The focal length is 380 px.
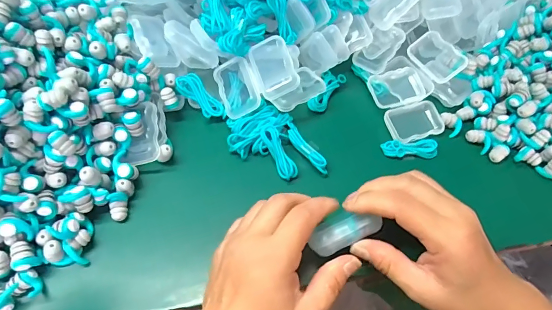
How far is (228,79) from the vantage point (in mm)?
378

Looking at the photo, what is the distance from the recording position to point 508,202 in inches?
14.58

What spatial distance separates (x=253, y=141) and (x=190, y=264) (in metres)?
0.115

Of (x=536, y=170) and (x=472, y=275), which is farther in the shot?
(x=536, y=170)

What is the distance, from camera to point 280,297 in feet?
0.742

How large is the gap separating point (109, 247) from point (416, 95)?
31.8 centimetres

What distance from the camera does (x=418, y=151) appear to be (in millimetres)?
349

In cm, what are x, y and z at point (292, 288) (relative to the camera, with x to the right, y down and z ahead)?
(1.1, 8.5, 23.8)

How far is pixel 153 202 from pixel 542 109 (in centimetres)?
37.3

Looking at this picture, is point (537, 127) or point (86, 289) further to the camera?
point (537, 127)

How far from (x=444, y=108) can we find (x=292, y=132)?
16.9 centimetres

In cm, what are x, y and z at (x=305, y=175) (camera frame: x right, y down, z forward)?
(2.6, 1.8, 33.5)

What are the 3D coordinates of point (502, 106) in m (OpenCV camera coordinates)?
(0.224, -0.048, 0.373)

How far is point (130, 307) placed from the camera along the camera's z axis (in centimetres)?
26.8

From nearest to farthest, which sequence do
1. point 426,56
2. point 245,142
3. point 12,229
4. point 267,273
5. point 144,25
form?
point 267,273 → point 12,229 → point 245,142 → point 144,25 → point 426,56

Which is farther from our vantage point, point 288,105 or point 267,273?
point 288,105

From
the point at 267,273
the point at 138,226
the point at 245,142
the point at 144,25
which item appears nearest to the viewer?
the point at 267,273

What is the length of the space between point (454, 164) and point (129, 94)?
308 millimetres

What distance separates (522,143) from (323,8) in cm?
22.9

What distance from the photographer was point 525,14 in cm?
40.8

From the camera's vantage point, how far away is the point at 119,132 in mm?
300

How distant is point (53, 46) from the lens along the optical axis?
0.294 metres

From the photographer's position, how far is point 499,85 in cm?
36.8
